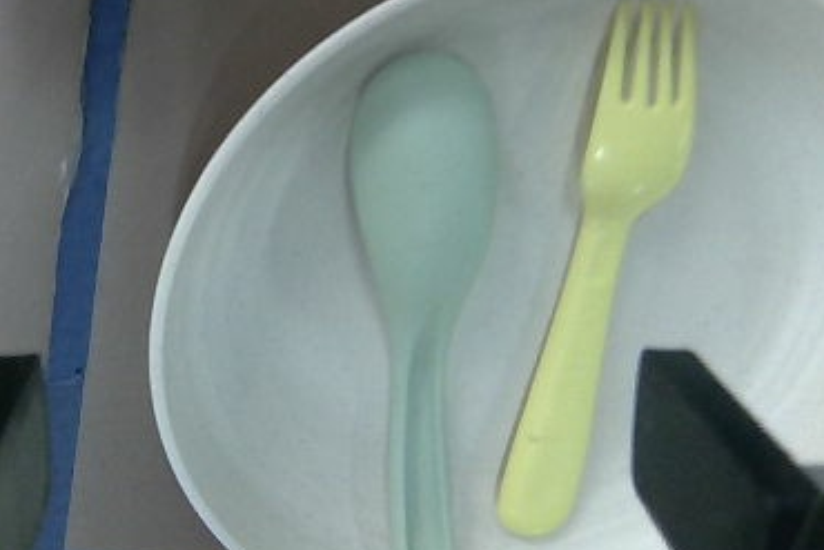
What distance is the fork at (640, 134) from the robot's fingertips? About 12.1 cm
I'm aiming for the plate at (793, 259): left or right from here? Right
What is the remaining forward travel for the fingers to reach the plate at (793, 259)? About 12.1 cm
